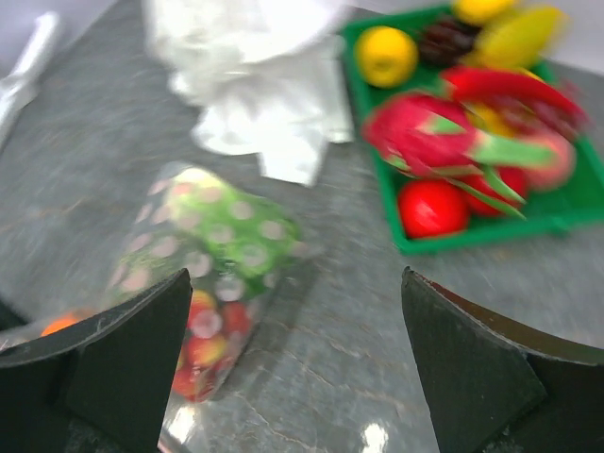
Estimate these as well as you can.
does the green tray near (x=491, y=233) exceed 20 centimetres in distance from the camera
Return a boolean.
True

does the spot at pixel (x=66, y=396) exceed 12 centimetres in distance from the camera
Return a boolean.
False

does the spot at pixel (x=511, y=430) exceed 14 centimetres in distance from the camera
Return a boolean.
False

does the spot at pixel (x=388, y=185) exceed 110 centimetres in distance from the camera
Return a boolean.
False

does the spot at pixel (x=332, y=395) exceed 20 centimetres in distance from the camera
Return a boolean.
True

